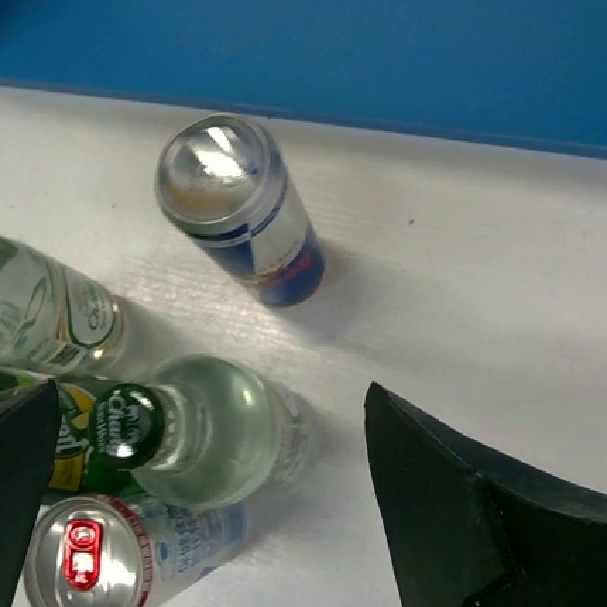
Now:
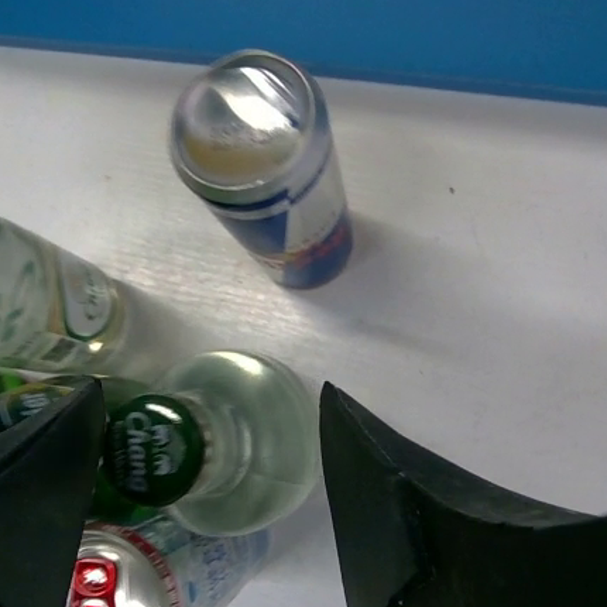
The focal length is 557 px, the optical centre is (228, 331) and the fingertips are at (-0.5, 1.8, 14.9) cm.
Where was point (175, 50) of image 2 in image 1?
[176, 95]
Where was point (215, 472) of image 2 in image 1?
[176, 446]
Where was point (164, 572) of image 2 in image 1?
[140, 531]
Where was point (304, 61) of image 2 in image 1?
[283, 108]
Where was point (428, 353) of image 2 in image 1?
[389, 364]
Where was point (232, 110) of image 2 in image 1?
[201, 162]
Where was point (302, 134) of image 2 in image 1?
[259, 180]
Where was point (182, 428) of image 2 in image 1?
[150, 409]
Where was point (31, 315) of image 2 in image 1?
[42, 325]
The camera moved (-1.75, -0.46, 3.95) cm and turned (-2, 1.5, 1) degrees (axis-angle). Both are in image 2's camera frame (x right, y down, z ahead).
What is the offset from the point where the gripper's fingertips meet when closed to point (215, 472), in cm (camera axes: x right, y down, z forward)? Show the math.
In image 1: (176, 446)
Lens distortion: small
Corrected for the turn = (176, 446) rotated by (2, -1.5, -1) degrees = (163, 427)
Shift in x = 163 - 215 = -52 px
Pixels from centre = 163 - 228 = -65 px
Depth = (focal length · move right - pixels from centre · move ahead) / shift = (557 · (-1.75) - (-65) · 3.95) / (-52) = (-974.75 - (-256.75)) / (-52) = -718 / (-52) = 13.8 cm
Right of the camera = (x - centre x) · depth / focal length = (215 - 228) · 13.8 / 557 = -0.3 cm
Down from the camera = (y - centre y) · depth / focal length = (472 - 331) · 13.8 / 557 = 3.5 cm
Offset = (right, down, depth) - fingertips = (-0.3, 3.5, 13.8) - (-0.5, 1.8, 14.9) = (0.2, 1.7, -1.1) cm
Would the fingertips close on that exact spot? yes
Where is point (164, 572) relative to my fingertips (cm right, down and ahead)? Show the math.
In image 1: (140, 531)
Lens distortion: small
Corrected for the turn = (140, 531) rotated by (2, -1.5, -1) degrees = (129, 512)
Shift in y = 512 - 572 = -60 px
Pixels from centre = 512 - 331 = 181 px
Depth = (focal length · move down - pixels from centre · move ahead) / shift = (557 · (-0.46) - 181 · 3.95) / (-60) = (-256.22 - 714.95) / (-60) = -971.17 / (-60) = 16.2 cm
Right of the camera = (x - centre x) · depth / focal length = (164 - 228) · 16.2 / 557 = -1.9 cm
Down from the camera = (y - centre y) · depth / focal length = (572 - 331) · 16.2 / 557 = 7.0 cm
Offset = (right, down, depth) - fingertips = (-1.9, 7.0, 16.2) - (-0.5, 1.8, 14.9) = (-1.4, 5.2, 1.3) cm
Would the fingertips close on that exact spot? no
